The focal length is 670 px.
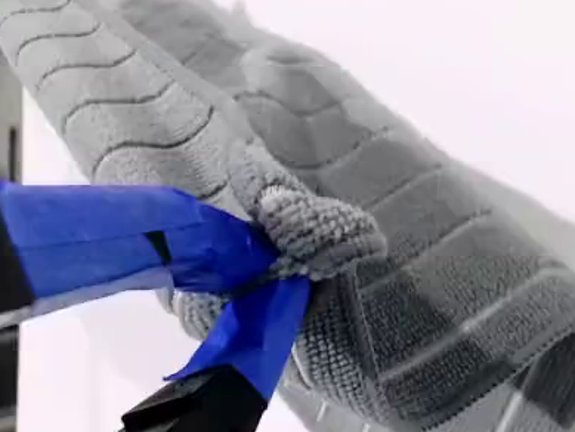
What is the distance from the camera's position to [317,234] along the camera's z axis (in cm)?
13.2

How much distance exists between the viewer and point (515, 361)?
148 mm

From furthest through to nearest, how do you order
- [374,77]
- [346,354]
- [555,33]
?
1. [374,77]
2. [555,33]
3. [346,354]

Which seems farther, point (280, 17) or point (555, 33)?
point (280, 17)

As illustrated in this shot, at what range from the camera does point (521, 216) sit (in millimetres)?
199

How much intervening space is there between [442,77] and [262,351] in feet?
0.457

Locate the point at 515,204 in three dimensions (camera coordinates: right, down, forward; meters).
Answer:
(0.070, -0.003, 0.200)

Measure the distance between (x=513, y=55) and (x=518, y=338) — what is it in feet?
0.294

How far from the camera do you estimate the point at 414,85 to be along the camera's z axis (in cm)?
23.1

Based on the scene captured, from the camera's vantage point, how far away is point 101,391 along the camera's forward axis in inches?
22.91

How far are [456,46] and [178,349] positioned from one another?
0.284 meters

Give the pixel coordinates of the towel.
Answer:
(439,299)

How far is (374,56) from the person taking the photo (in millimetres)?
247

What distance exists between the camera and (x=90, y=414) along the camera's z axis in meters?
0.615

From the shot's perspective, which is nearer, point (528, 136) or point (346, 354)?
point (346, 354)

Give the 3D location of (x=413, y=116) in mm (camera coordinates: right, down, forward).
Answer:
(44, -35, 233)

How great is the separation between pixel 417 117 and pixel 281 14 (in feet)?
0.325

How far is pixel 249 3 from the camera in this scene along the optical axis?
12.62 inches
